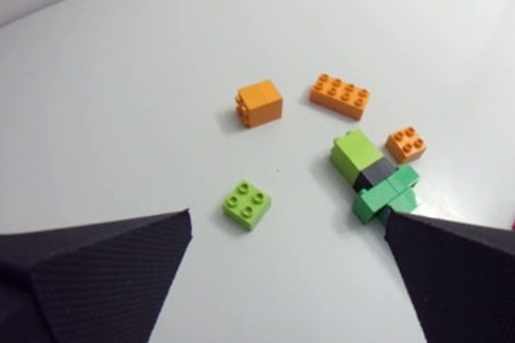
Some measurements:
[request] For my lab report, what is the width of the lime brick, in cm?
[reply] 3.3 cm
